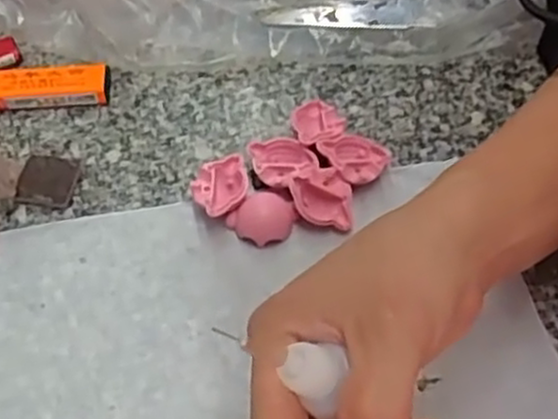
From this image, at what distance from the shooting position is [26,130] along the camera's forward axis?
1.369 feet

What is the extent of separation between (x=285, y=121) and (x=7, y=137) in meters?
0.155

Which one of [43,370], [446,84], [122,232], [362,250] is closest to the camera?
[362,250]

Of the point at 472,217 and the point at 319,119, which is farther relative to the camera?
the point at 319,119

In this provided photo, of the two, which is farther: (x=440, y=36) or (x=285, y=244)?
(x=440, y=36)

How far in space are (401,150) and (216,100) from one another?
0.108 m

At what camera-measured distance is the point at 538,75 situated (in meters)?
0.434

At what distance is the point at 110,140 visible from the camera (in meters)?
0.412

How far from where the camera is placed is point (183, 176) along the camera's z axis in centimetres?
40.0

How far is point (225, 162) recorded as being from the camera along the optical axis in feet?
1.275

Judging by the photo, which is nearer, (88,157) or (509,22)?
(88,157)

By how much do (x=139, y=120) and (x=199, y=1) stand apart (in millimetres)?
87

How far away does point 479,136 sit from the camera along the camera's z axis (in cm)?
41.4

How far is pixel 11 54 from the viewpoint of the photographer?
438 mm

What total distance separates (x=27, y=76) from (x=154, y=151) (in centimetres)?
8.7

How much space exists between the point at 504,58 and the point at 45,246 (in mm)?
279

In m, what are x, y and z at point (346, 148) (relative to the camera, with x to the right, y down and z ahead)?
(0.036, -0.032, 0.394)

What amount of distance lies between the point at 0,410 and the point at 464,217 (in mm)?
219

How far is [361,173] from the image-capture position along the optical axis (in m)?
0.386

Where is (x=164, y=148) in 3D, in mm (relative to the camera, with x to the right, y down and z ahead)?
(-63, -34, 410)

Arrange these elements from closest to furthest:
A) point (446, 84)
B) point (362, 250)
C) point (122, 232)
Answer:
point (362, 250) < point (122, 232) < point (446, 84)

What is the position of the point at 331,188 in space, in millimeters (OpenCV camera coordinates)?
(27, -10, 379)

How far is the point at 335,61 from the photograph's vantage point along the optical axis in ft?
1.441
